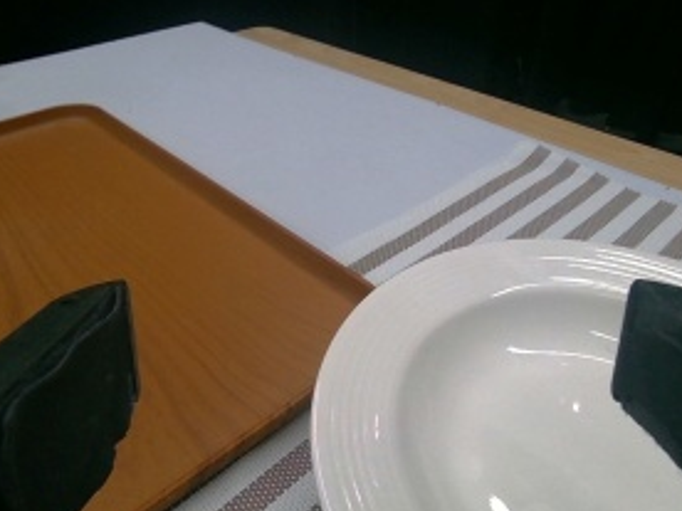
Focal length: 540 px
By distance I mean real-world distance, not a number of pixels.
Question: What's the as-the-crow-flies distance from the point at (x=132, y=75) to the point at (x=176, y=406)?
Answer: 0.434 metres

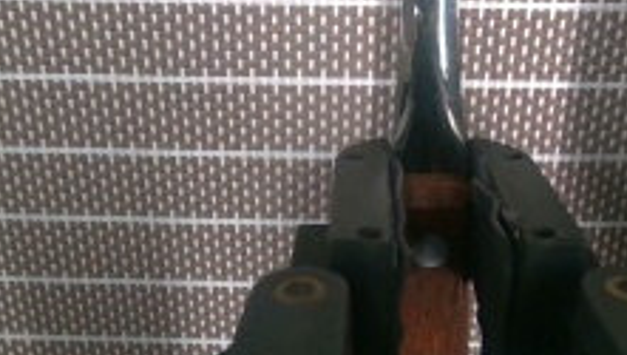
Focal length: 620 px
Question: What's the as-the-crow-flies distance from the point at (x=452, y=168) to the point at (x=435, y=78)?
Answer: 0.013 metres

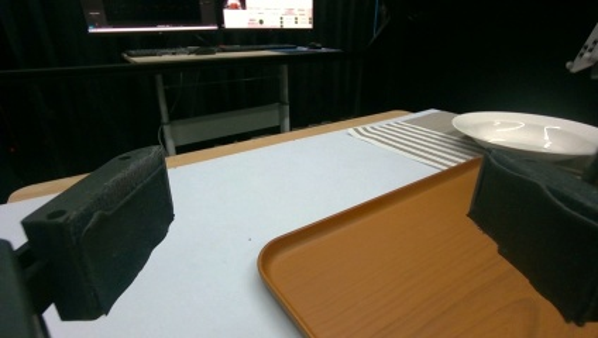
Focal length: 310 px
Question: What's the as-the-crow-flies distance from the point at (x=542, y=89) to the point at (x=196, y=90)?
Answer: 1.461 metres

